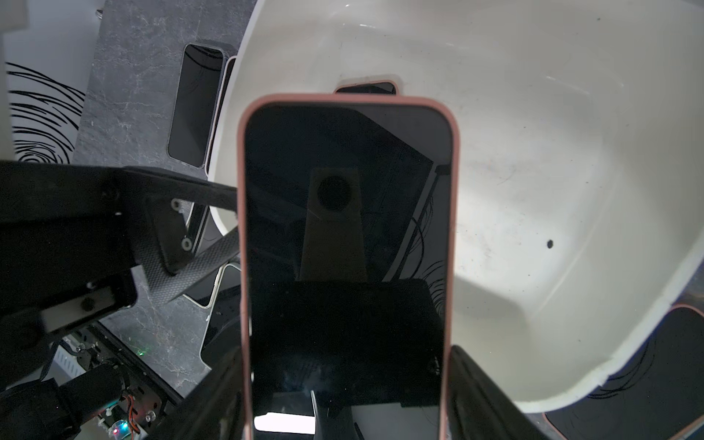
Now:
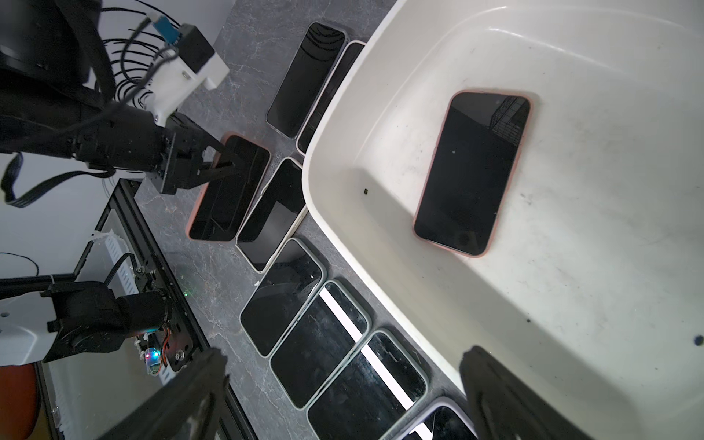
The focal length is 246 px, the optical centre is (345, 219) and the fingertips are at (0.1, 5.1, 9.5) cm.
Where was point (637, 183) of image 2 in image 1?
[485, 136]
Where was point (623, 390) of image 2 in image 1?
[512, 300]
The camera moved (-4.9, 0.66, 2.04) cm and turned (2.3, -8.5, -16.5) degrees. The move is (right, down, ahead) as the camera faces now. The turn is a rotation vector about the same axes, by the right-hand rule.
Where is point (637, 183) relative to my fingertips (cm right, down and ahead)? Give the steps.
In image 1: (485, 136)
Lens distortion: small
Corrected for the turn = (485, 136) rotated by (-2.3, 8.5, 16.5) degrees = (555, 191)
Shift in x = 555 - 637 = -82 px
Pixels from centre = 555 - 345 = 210 px
Depth = (focal length * move right - pixels from centre * move ahead) / shift = (246 * (-4.9) - 210 * 2.04) / (-82) = (-1205.4 - 428.4) / (-82) = -1633.8 / (-82) = 19.9 cm
Right of the camera ≈ 23.7 cm
Down from the camera ≈ -2.7 cm
From the fingertips = (right, down, depth) - fingertips = (23.7, -2.7, 19.9) - (0.1, 5.1, 9.5) = (23.6, -7.8, 10.4) cm
Is that point where the fingertips would close? no
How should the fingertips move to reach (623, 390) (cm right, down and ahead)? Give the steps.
In image 1: (512, 300)
Lens distortion: small
Corrected for the turn = (512, 300) rotated by (-2.3, 8.5, 16.5) degrees = (538, 377)
Shift in x = 538 - 623 = -85 px
Pixels from centre = 538 - 345 = 193 px
Depth = (focal length * move right - pixels from centre * move ahead) / shift = (246 * (-4.9) - 193 * 2.04) / (-85) = (-1205.4 - 393.72) / (-85) = -1599.12 / (-85) = 18.8 cm
Right of the camera ≈ 21.3 cm
Down from the camera ≈ 12.2 cm
From the fingertips = (right, down, depth) - fingertips = (21.3, 12.2, 18.8) - (0.1, 5.1, 9.5) = (21.2, 7.1, 9.3) cm
Is that point where the fingertips would close? no
